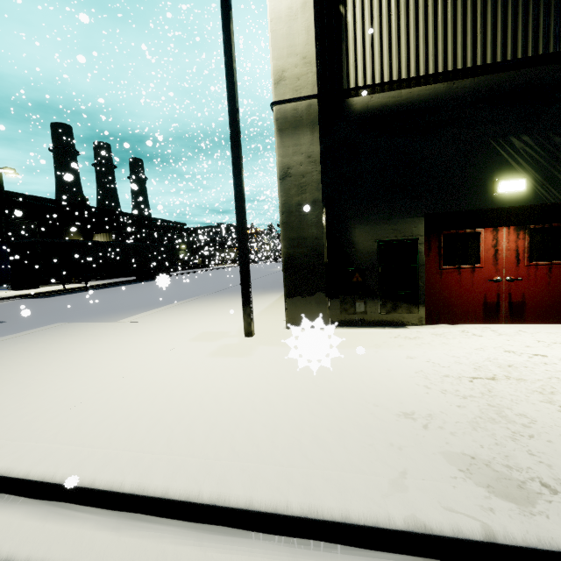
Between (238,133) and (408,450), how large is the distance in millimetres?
5741

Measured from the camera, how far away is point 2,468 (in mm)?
2385

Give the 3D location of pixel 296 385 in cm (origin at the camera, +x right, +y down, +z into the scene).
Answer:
(21, 135, 361)

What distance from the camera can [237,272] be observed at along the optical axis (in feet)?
124

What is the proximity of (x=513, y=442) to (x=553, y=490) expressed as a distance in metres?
0.50

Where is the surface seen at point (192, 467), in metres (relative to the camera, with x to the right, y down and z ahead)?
(-0.71, 1.50, 2.25)

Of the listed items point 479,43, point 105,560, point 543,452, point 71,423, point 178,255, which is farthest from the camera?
point 178,255

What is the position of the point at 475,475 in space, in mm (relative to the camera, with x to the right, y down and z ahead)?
(1419, 1419, 2041)

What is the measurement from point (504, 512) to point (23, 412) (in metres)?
4.73

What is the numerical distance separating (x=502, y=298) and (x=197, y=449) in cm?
629

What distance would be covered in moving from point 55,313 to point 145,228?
4662 cm

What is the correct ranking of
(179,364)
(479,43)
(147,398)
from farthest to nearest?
(479,43) > (179,364) > (147,398)

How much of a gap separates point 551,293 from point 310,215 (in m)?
5.02

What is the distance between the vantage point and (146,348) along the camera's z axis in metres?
5.59

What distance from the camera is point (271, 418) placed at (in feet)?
9.59

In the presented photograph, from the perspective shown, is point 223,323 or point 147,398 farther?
point 223,323

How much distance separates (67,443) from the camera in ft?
8.90

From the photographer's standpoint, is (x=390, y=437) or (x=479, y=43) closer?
(x=390, y=437)

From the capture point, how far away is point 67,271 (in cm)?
2064

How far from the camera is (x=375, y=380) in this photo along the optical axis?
3.62m

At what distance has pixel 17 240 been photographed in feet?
62.3

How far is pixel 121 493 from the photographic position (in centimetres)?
212

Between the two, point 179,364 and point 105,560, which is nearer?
point 105,560
